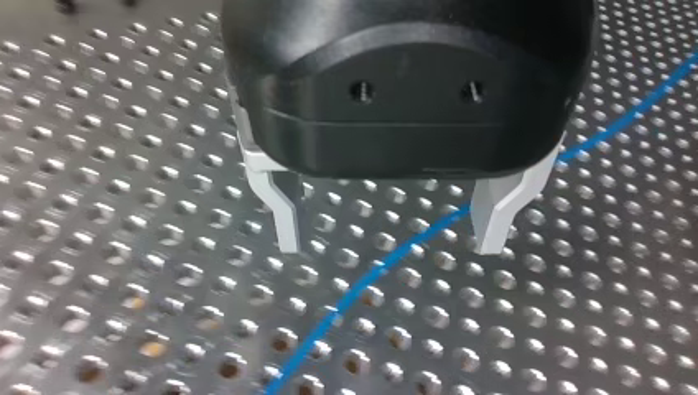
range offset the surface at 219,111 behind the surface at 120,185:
4 cm.
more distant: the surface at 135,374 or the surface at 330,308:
The surface at 330,308.
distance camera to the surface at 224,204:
21 cm.
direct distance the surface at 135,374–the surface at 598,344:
18 cm.
